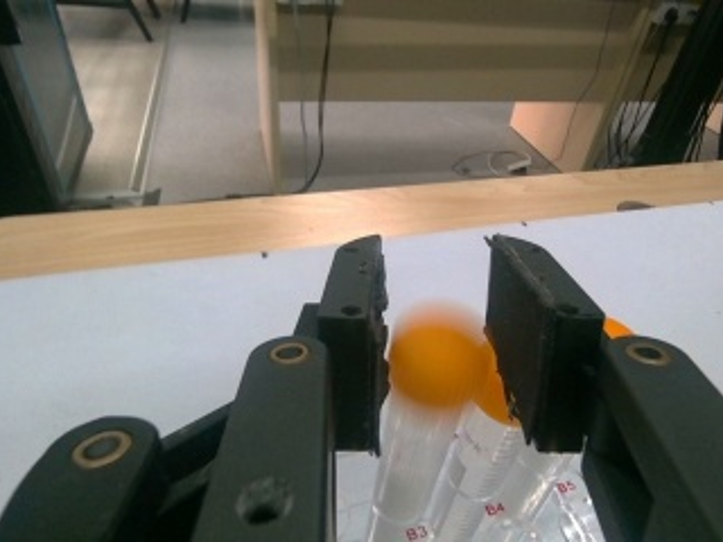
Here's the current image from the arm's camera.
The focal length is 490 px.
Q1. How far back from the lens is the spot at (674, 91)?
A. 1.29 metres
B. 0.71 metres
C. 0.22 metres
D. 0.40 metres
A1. A. 1.29 metres

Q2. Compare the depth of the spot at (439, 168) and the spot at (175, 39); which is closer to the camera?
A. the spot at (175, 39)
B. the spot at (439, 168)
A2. B. the spot at (439, 168)

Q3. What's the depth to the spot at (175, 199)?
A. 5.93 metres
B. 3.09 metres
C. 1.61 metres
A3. C. 1.61 metres

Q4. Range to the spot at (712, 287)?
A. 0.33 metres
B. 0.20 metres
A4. A. 0.33 metres

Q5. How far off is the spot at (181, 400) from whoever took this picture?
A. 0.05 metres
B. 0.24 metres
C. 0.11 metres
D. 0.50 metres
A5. B. 0.24 metres

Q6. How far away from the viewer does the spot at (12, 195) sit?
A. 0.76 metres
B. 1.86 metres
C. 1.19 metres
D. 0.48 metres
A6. C. 1.19 metres

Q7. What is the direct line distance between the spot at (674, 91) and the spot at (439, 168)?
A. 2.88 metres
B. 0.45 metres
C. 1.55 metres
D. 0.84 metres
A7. D. 0.84 metres

